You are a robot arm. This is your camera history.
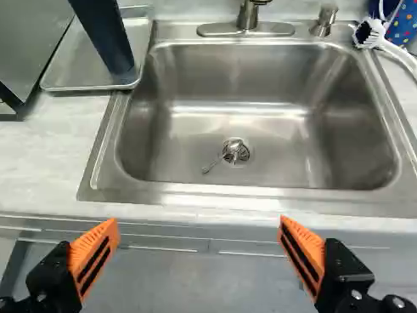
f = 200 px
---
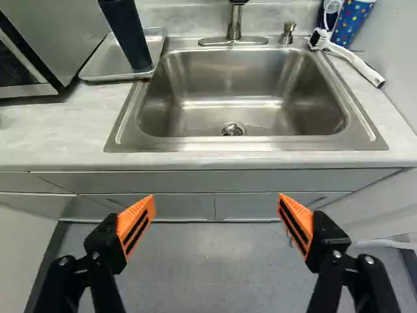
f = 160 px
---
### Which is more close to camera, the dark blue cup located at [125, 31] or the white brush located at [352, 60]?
the dark blue cup

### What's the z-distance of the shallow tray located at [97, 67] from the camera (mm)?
487 mm

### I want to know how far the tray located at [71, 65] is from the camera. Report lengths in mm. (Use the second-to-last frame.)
510 mm

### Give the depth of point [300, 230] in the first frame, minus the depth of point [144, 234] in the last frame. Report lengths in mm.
-879 mm

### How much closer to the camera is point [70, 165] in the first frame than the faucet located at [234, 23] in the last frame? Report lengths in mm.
135 mm

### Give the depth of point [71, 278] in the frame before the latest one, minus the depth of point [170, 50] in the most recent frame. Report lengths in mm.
-467 mm

